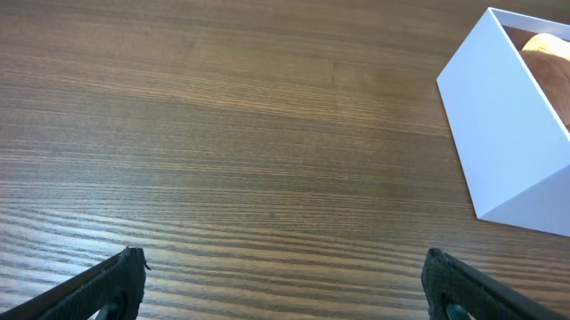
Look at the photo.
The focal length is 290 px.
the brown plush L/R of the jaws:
Right
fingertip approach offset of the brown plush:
199 mm
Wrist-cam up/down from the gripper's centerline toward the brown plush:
Up
